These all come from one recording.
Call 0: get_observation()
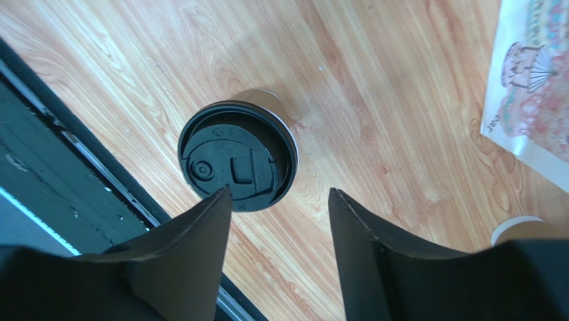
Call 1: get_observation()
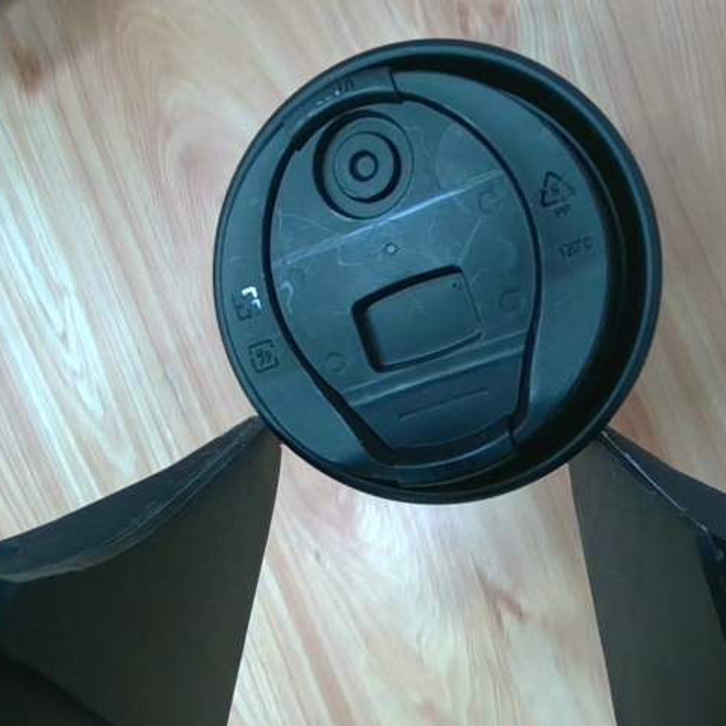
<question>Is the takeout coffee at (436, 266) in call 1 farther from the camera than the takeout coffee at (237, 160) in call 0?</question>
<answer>No.</answer>
